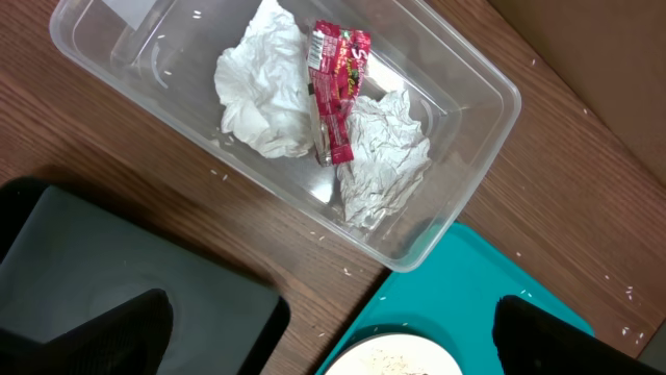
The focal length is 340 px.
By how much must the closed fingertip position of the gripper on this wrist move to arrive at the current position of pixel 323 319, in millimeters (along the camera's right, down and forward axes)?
(-12, 113, 284)

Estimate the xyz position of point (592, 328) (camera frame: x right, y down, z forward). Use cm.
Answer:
(35.2, 19.0, 45.5)

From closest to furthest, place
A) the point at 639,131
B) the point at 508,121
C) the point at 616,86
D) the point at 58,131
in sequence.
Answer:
1. the point at 508,121
2. the point at 58,131
3. the point at 616,86
4. the point at 639,131

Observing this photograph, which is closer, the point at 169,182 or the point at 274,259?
the point at 169,182

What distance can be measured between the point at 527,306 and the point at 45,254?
0.40 metres

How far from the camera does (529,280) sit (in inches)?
16.41

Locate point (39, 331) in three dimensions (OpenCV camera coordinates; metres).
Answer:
(-0.283, 0.136, 0.320)

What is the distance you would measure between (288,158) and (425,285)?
0.710 feet

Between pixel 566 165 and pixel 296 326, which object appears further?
pixel 566 165

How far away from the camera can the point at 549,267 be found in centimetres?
43.4

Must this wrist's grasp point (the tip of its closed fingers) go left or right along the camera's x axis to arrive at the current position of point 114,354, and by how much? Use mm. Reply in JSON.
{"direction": "left", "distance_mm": 46}

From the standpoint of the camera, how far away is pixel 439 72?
0.34m

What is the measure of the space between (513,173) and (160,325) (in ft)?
1.38

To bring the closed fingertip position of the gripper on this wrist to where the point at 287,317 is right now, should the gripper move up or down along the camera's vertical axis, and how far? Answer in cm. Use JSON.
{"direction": "down", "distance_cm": 10.3}

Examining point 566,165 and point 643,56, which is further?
point 566,165

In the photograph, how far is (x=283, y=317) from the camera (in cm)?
36.3

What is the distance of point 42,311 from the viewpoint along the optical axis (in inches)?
12.57

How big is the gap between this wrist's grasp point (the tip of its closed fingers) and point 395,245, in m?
0.23

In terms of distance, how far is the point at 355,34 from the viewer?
0.33 metres

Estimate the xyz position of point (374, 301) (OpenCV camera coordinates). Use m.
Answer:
(0.045, 0.127, 0.382)

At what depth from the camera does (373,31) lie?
349 millimetres

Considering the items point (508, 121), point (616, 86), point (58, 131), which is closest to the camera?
point (508, 121)

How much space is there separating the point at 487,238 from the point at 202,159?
0.34 meters

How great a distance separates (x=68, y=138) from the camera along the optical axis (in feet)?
1.03

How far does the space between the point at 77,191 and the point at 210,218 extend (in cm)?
12.5

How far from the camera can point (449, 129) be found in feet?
1.24

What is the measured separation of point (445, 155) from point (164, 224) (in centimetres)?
30.0
